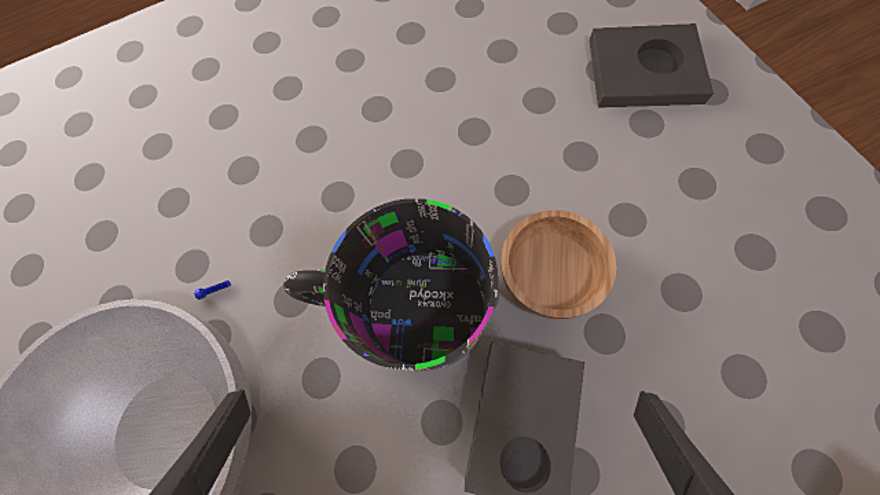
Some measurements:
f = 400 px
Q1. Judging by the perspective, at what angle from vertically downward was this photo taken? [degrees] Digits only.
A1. 20

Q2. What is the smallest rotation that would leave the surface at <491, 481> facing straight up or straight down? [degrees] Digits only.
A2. 0

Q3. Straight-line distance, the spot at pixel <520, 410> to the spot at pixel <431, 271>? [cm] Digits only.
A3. 8.7

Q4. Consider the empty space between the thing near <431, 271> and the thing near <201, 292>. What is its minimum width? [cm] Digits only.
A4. 6.0

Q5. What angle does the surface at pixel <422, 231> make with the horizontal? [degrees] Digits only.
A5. 88

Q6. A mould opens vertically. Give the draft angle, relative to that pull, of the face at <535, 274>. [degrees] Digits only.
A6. 90

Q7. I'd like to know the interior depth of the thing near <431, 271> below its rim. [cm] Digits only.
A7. 6.3

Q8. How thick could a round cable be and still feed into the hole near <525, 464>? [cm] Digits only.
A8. 2.2

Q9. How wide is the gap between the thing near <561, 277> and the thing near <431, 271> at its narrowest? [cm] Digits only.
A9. 0.9

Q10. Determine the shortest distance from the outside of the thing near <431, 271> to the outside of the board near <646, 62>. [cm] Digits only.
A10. 13.6

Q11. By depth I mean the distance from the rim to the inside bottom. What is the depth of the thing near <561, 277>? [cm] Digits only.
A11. 1.6

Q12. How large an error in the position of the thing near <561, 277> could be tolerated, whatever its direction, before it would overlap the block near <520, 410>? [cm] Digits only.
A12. 1.9

